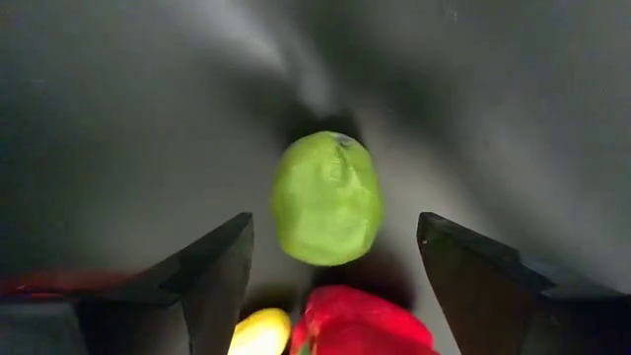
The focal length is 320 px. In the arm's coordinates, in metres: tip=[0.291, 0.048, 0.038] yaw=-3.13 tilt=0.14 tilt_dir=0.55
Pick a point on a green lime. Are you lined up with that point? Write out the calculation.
Green lime: pixel (327, 198)
Where the gripper would land: (344, 228)
Offset right in the picture ≈ -0.006 m
Offset up in the picture ≈ 0.010 m
Picture right, in the arm's axes = (cos(yaw), sin(yaw)) = (cos(-3.13), sin(-3.13)) = (-1.000, -0.012)
Picture up, in the arm's axes = (-sin(yaw), cos(yaw)) = (0.012, -1.000)
Move = offset right × picture right + offset up × picture up = -0.006 × (-1.000, -0.012) + 0.010 × (0.012, -1.000) = (0.006, -0.010) m
Target = tip + move = (0.291, 0.048) + (0.006, -0.010) = (0.297, 0.038) m
Distance to move = √(0.006² + (-0.010)²) = 0.012 m
Lined up (within 0.02 m)? 0.012 < 0.02, so yes
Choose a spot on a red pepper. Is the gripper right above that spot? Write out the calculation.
Red pepper: pixel (365, 320)
Where the gripper would land: (344, 228)
Offset right in the picture ≈ 0.011 m
Offset up in the picture ≈ -0.060 m
Picture right, in the arm's axes = (cos(yaw), sin(yaw)) = (cos(-3.13), sin(-3.13)) = (-1.000, -0.012)
Picture up, in the arm's axes = (-sin(yaw), cos(yaw)) = (0.012, -1.000)
Move = offset right × picture right + offset up × picture up = 0.011 × (-1.000, -0.012) + (-0.060) × (0.012, -1.000) = (-0.012, 0.060) m
Target = tip + move = (0.291, 0.048) + (-0.012, 0.060) = (0.279, 0.108) m
Distance to move = √((-0.012)² + 0.060²) = 0.061 m
Lined up (within 0.02 m)? 0.061 ≥ 0.02, so no
